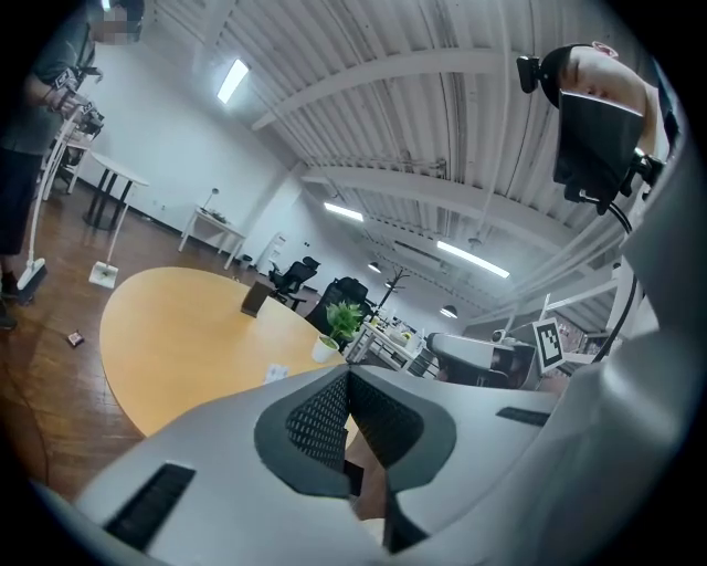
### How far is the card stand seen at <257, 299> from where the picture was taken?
72 cm

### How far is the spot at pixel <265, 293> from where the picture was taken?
73 cm

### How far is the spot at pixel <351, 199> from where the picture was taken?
431 cm

